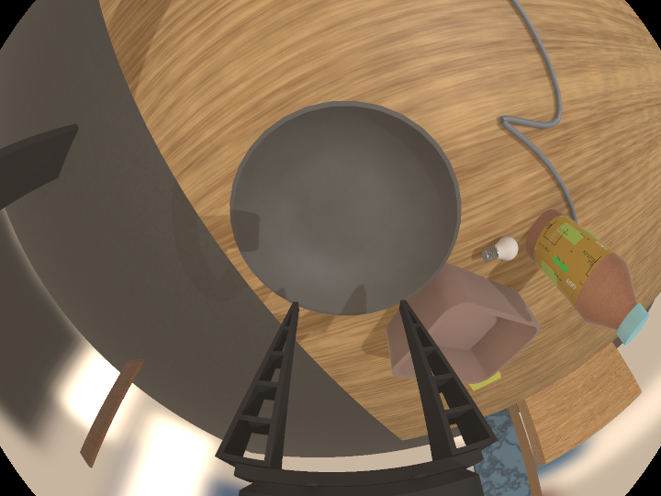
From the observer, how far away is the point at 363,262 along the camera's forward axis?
197mm

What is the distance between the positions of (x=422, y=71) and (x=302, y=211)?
0.14m

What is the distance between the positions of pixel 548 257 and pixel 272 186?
240 millimetres

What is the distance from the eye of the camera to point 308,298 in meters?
0.19

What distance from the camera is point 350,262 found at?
7.84 inches

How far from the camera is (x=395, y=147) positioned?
5.60 inches

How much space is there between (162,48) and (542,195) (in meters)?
0.36

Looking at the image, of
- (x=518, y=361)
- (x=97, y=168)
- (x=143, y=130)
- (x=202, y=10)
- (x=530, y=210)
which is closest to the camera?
(x=202, y=10)

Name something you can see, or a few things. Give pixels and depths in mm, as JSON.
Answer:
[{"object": "bottle", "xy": [583, 274], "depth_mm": 108}, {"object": "bulb", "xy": [501, 250], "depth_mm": 172}, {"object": "bowl", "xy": [345, 208], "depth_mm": 177}, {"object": "bin", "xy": [465, 329], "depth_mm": 242}]

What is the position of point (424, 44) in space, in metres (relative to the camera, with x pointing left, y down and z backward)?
(-0.065, -0.140, -0.114)

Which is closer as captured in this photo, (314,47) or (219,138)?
(314,47)

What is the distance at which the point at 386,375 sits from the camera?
0.981 feet

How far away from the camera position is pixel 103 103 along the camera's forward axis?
0.68m

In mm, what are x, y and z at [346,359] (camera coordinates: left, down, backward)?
(-20, 141, -281)

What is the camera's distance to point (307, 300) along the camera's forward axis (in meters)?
0.19

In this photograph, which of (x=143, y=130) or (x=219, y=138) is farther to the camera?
(x=143, y=130)

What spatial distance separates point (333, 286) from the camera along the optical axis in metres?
0.20

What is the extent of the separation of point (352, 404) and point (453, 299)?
2.20m
